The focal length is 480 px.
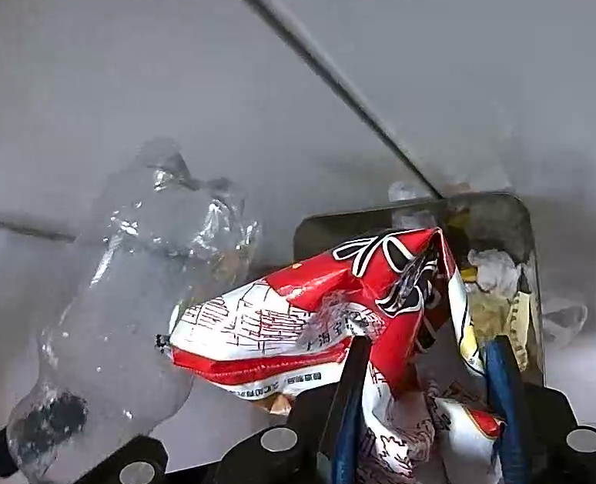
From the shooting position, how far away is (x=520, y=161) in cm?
25.5

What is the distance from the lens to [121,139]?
221 mm

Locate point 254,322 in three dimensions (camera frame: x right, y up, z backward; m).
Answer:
(-0.012, -0.020, -0.121)

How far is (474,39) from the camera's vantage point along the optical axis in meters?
0.134

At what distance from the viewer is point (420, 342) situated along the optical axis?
11.0cm

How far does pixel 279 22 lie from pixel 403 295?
0.087m

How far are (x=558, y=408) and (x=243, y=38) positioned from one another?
13.3 cm

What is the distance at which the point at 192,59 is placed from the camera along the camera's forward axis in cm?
15.2

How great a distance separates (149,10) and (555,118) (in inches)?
6.98

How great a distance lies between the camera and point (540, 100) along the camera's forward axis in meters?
0.173

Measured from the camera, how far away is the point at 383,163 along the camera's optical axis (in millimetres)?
263

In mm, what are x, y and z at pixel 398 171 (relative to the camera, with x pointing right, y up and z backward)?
(60, 43, -281)

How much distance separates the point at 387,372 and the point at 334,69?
106mm

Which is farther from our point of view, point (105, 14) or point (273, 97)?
point (273, 97)

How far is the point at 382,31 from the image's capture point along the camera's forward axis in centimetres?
13.4

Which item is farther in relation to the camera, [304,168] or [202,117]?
[304,168]

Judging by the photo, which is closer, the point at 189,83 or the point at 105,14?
the point at 105,14
